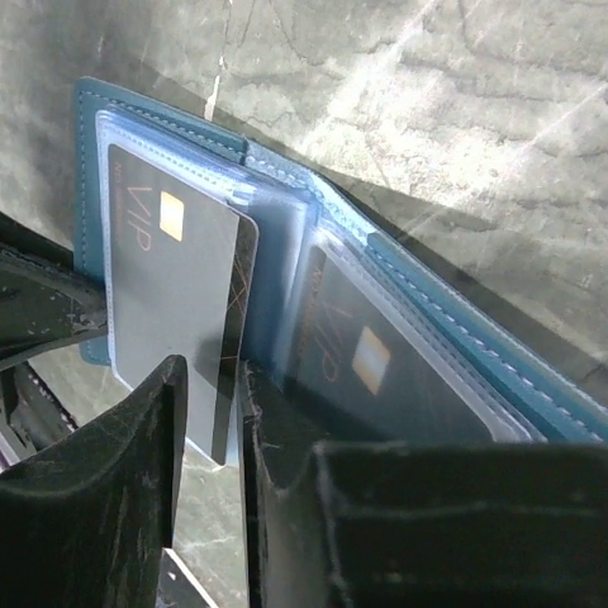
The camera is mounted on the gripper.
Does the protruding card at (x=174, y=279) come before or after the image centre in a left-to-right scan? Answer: before
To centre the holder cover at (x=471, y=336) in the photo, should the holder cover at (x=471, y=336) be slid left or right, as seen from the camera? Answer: left
